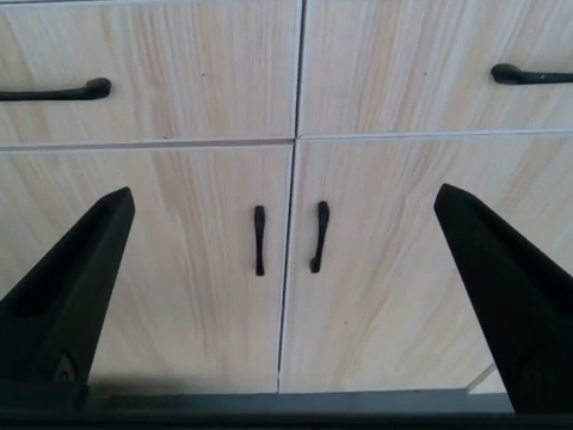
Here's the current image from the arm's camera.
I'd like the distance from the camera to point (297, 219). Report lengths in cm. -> about 49.7 centimeters
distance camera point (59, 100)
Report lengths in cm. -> about 32.5 centimeters
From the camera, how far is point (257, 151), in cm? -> about 39.8 centimeters
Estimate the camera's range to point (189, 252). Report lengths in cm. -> about 53.7 centimeters
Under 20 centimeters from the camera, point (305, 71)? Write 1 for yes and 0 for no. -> 0
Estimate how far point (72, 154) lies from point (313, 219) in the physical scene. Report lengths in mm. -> about 286 millimeters
